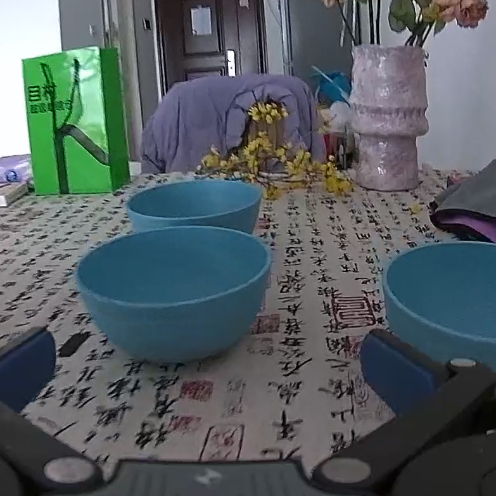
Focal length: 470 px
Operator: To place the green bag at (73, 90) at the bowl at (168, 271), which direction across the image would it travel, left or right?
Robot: right
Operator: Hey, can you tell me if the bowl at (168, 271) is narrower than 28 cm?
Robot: Yep
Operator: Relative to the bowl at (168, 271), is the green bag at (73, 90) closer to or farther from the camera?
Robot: farther
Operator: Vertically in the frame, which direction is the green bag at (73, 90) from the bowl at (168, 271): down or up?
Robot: up
